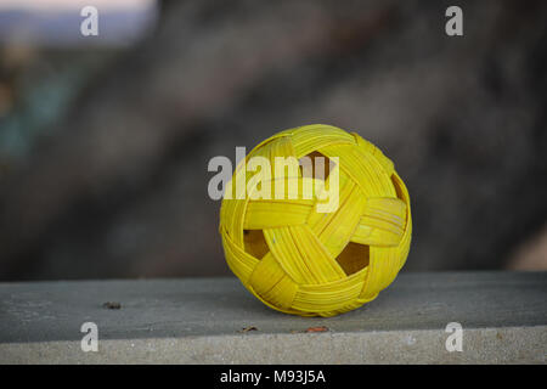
1. Report the depth value at the yellow woven ball located at (310, 234).
That's 71.5 centimetres.
2. For a two-finger grasp, how wide is the yellow woven ball located at (310, 234)?
Probably around 13.5 centimetres.
